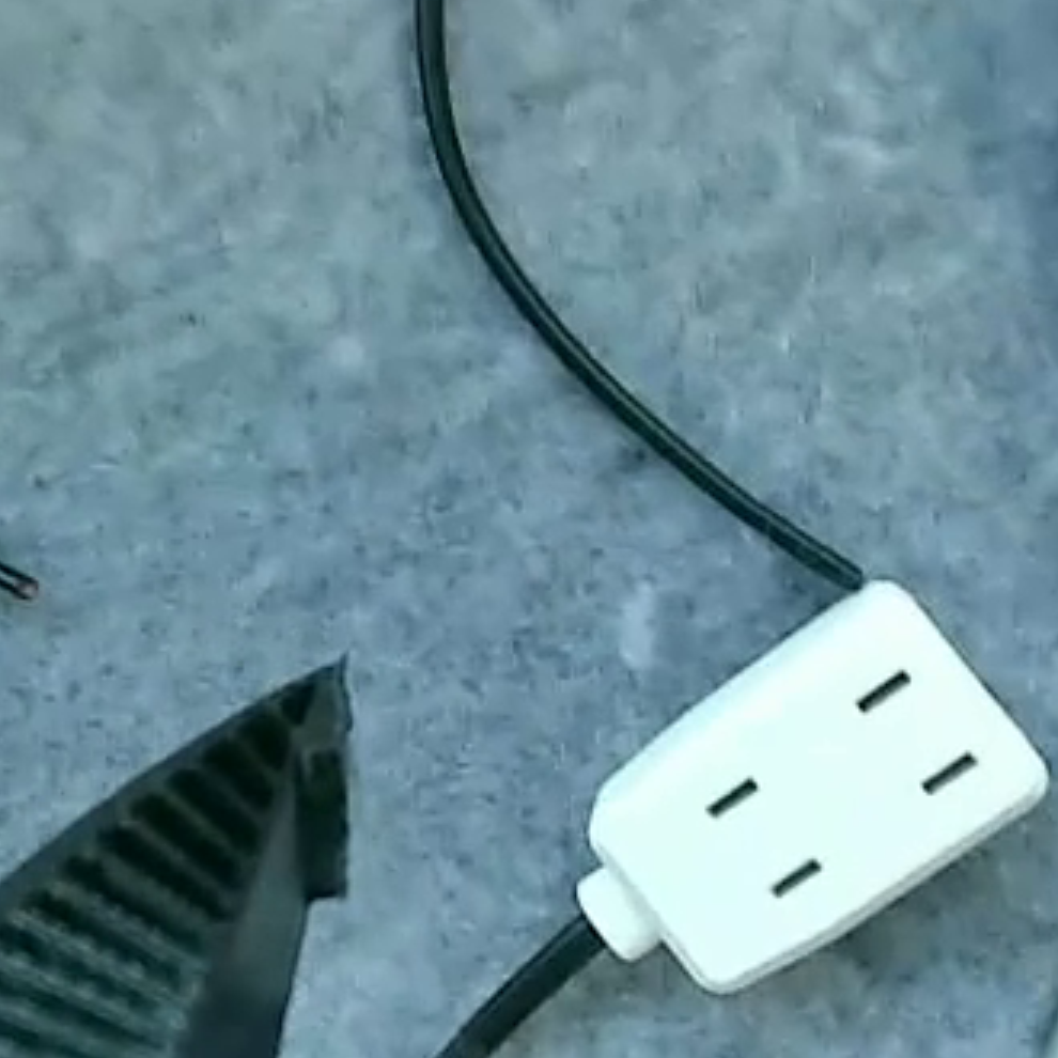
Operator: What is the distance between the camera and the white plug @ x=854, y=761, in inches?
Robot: About 6.5 inches.
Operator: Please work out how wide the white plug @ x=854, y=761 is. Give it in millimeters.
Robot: I'd put it at 30 millimeters.
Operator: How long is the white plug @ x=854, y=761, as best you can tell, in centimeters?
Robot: That's around 5.5 centimeters.
